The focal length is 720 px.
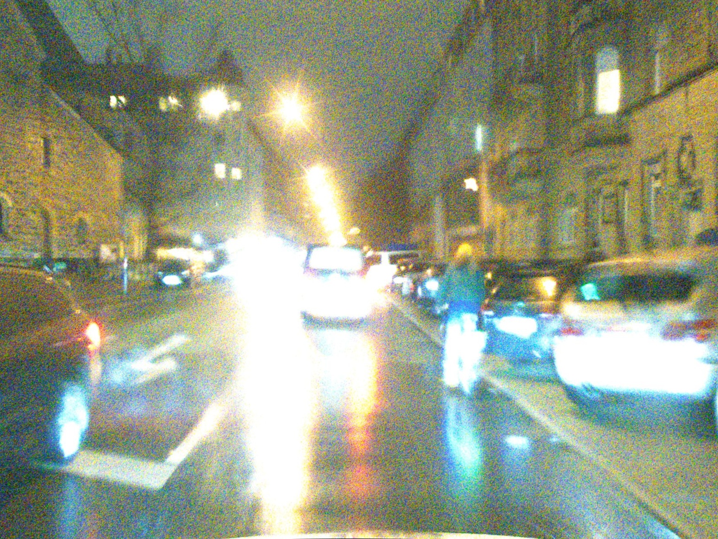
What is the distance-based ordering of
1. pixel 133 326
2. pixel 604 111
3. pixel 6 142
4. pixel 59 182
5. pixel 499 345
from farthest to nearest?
pixel 59 182
pixel 6 142
pixel 604 111
pixel 133 326
pixel 499 345

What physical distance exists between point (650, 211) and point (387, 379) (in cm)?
1423

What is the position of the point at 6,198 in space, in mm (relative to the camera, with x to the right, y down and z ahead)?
(-16386, -3161, 33468)

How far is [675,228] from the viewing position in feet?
63.1

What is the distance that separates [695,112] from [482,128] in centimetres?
2966

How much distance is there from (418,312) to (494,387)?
10595 mm

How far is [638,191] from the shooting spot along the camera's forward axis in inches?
847

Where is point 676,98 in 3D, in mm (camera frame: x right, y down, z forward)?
(8291, -4247, 19016)

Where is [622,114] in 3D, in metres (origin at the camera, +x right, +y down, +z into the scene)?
(8.03, -4.49, 22.18)

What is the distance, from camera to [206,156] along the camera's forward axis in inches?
3014

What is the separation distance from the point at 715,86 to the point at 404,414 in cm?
1338

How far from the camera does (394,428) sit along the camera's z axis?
701 cm

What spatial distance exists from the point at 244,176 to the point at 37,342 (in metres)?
73.3

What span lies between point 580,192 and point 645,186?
561 cm

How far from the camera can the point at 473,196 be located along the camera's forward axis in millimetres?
45992

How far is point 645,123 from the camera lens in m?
20.9

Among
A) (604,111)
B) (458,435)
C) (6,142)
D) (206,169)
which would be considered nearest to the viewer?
(458,435)

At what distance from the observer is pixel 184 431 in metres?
6.81

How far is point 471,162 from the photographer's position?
45.9 metres

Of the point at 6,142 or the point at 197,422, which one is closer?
the point at 197,422

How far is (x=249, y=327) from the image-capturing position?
16.5 meters

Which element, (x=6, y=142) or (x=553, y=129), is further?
(x=6, y=142)

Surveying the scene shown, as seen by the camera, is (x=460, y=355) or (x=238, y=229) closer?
(x=460, y=355)
